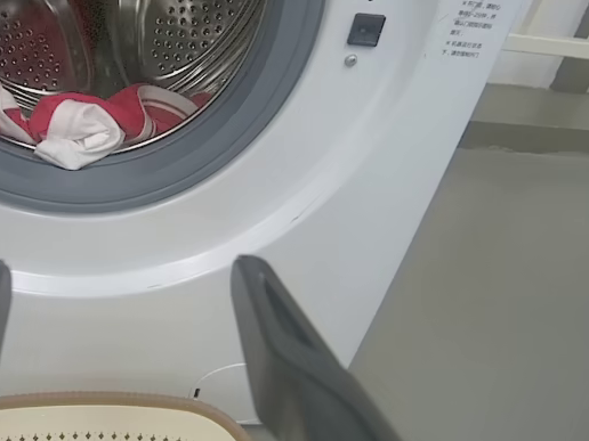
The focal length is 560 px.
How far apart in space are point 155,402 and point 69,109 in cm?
27.1

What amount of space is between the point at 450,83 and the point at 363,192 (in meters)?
0.099

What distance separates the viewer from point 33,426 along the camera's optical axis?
0.465m

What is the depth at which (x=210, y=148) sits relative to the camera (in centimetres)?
42.4

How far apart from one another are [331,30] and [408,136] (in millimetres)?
100

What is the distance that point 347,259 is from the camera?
1.672 ft

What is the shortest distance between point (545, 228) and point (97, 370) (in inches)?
35.80

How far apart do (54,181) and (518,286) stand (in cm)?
80.1

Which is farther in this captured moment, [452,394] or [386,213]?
[452,394]

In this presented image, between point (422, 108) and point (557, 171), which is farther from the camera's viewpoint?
point (557, 171)

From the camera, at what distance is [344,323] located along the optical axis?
0.563 meters

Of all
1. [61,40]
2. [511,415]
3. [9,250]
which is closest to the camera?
[9,250]

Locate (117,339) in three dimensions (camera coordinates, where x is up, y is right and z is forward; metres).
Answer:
(-0.112, -0.159, 0.499)

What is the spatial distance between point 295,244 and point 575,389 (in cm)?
55.0

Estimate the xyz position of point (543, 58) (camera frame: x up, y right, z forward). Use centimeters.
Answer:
(41.8, 61.8, 163.3)

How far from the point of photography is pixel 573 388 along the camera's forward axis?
85.7cm

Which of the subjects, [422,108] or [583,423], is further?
[583,423]

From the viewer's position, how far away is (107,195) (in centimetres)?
42.6

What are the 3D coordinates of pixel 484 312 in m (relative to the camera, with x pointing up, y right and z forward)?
(-0.134, 0.265, 0.938)

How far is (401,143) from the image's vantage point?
1.468 ft

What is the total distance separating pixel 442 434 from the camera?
0.734 m

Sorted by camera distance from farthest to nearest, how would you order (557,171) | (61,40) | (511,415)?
1. (557,171)
2. (511,415)
3. (61,40)

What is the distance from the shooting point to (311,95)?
42.1 cm
